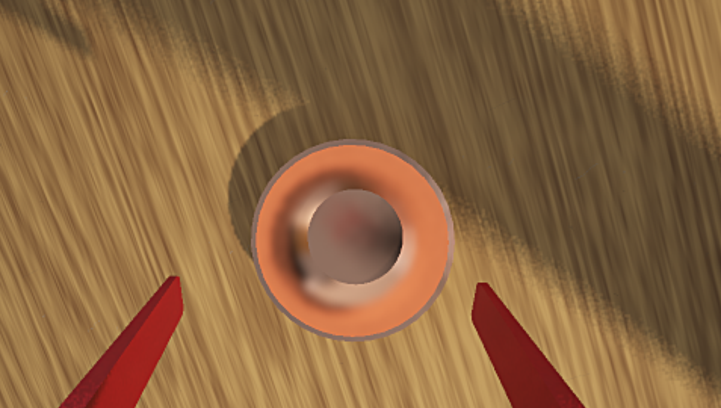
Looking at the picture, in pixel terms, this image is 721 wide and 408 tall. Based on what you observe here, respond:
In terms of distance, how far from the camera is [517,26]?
0.266 m

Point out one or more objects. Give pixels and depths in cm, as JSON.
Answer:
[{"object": "bowl", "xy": [352, 241], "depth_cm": 27.4}]

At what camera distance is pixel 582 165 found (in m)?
0.265

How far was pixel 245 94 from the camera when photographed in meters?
0.280

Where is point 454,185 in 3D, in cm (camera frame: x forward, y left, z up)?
(27.1, -5.2, 0.8)

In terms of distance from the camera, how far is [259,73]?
27.8cm

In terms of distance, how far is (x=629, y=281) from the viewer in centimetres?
26.6

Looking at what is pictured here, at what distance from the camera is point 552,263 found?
269mm

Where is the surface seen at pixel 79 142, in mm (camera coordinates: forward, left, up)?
(290, 183, 38)

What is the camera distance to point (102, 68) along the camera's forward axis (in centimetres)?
28.7

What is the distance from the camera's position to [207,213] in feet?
0.935
